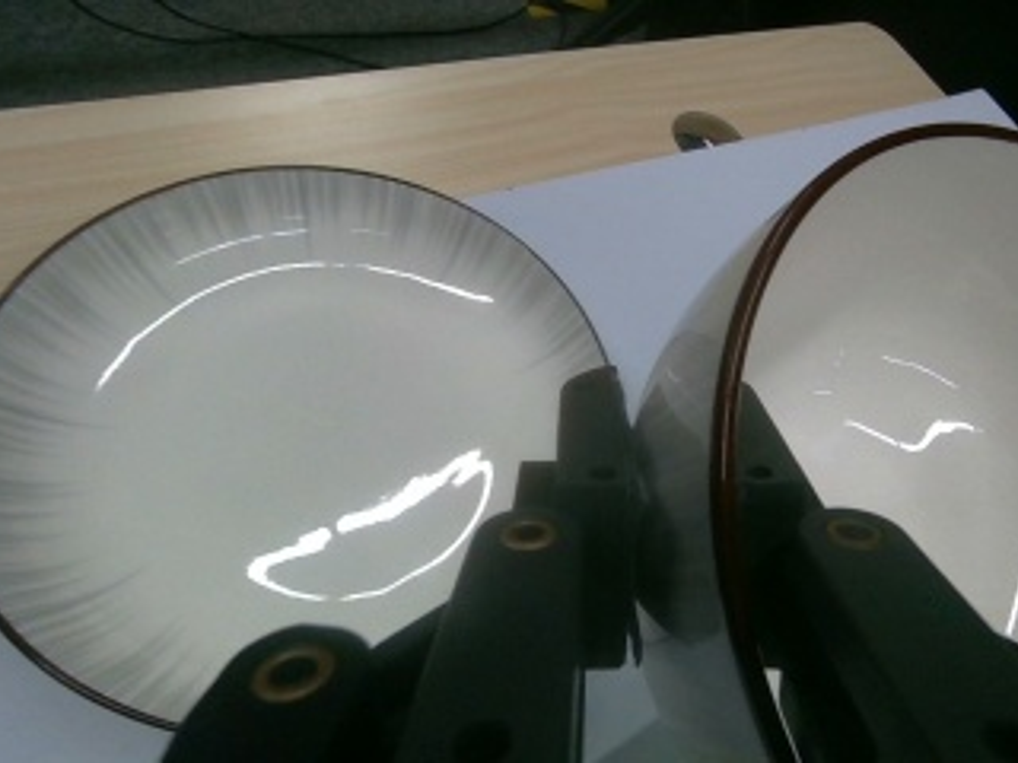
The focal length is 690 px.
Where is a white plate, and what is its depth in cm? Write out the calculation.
Position in the image: (249, 411)
Edges: (55, 672), (418, 188)
Span in the image = √((418 - 55)² + (672 - 188)²) = 605 px
Real span ≈ 17.4 cm
Distance from the camera = focal length · real span / span in the image = 690 · 17.4 / 605 = 19.8 cm
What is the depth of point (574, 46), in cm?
149.1
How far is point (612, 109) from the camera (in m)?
0.387
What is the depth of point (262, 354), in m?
0.227
